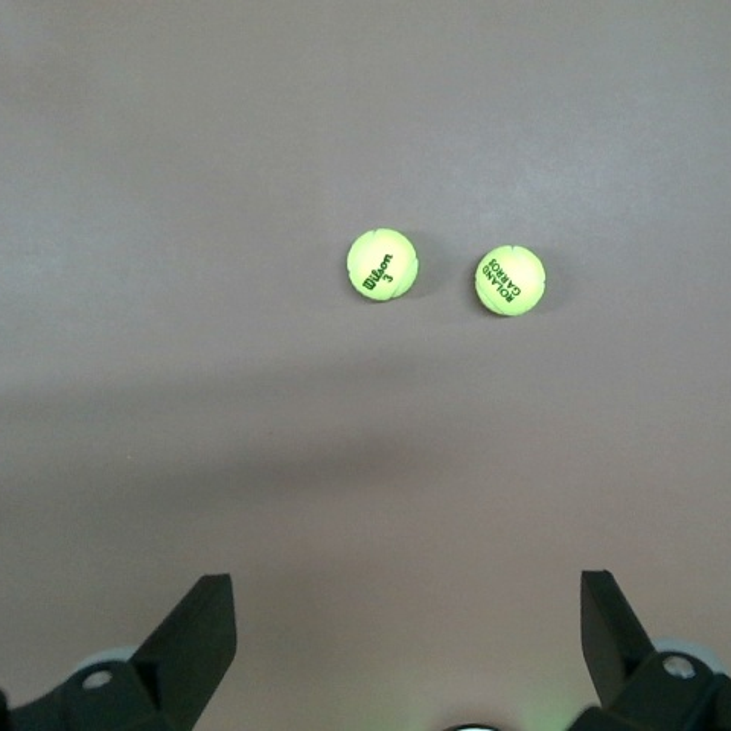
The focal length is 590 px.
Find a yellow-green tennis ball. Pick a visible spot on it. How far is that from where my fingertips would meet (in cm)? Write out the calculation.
Where the fingertips would meet: pixel (407, 582), depth ≈ 16.4 cm
Yellow-green tennis ball: pixel (509, 277), depth ≈ 55.2 cm
Ahead = object depth - fingertip depth = 55.2 - 16.4 = 38.8 cm
Right of the fingertips ≈ 6.9 cm
Down from the fingertips ≈ -14.4 cm
Straight-line distance = √(ahead² + right² + down²) = √(38.8² + 6.9² + (-14.4)²) = 42.0 cm
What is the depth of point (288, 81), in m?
0.579
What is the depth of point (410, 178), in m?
0.596
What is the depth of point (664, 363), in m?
0.630
